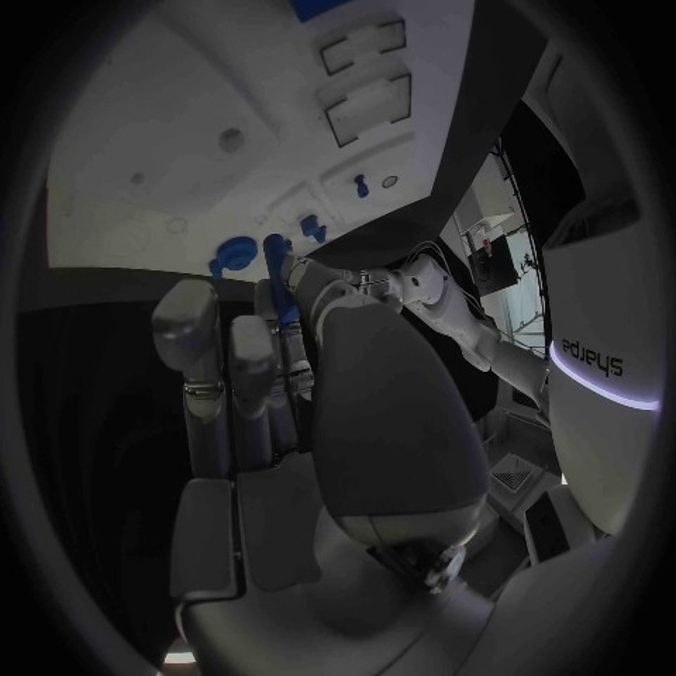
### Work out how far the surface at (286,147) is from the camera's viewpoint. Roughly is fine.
It's roughly 5 inches from the lens.

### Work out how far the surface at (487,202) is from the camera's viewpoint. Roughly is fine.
It's roughly 43 inches from the lens.

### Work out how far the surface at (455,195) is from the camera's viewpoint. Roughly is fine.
It's roughly 12 inches from the lens.

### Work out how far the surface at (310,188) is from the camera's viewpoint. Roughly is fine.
It's roughly 7 inches from the lens.

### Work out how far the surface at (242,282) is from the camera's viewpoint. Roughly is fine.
It's roughly 14 inches from the lens.

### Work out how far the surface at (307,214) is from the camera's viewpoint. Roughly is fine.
It's roughly 9 inches from the lens.

